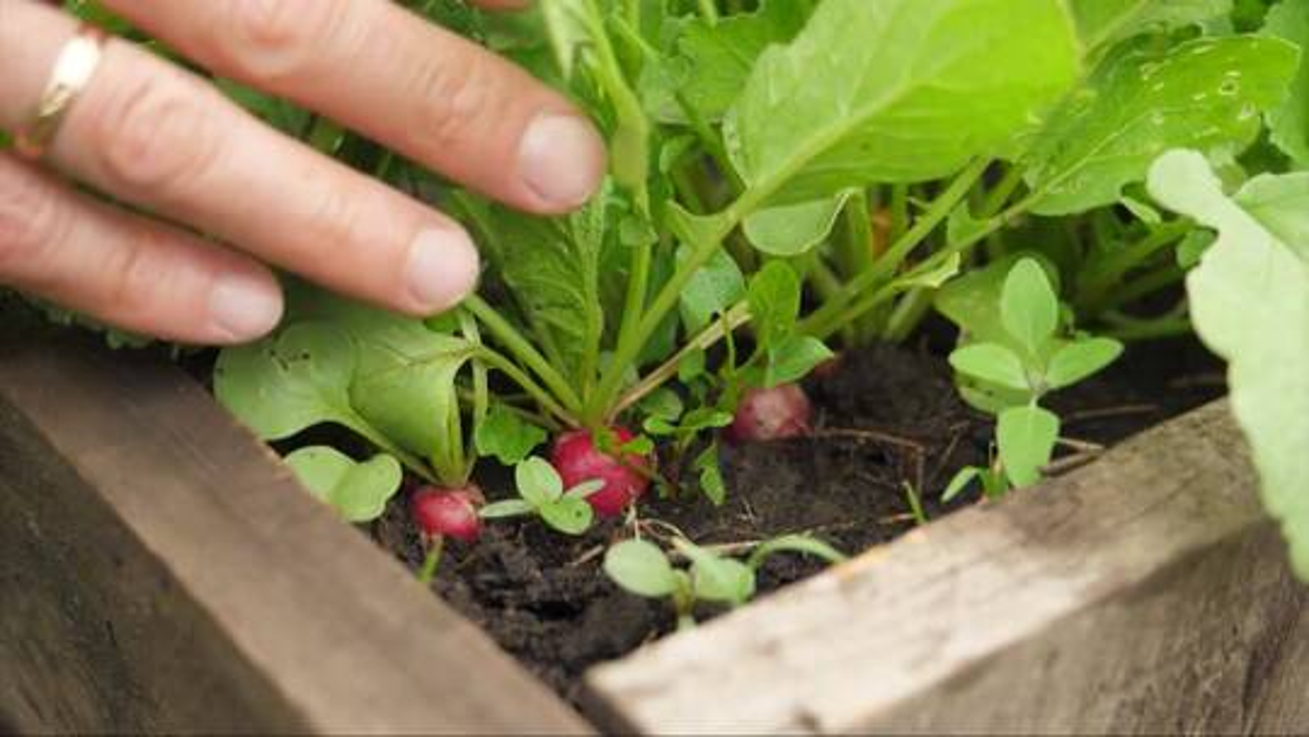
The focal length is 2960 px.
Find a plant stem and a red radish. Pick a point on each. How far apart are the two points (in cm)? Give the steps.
Plant stem: at (932, 263), depth ~ 60.6 cm
Red radish: at (604, 469), depth ~ 59.7 cm
Difference in the image plane ~ 7.9 cm
Depth difference = 60.6 - 59.7 = 0.9 cm
Straight-line distance = sqrt(difference in the image plane**2 + depth difference**2) = sqrt(7.9**2 + 0.9**2) = 8.0 cm
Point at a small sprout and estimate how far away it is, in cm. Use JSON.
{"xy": [699, 573], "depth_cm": 53.9}
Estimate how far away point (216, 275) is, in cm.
56.4
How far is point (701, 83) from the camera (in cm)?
58.4
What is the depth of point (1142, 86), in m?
0.601
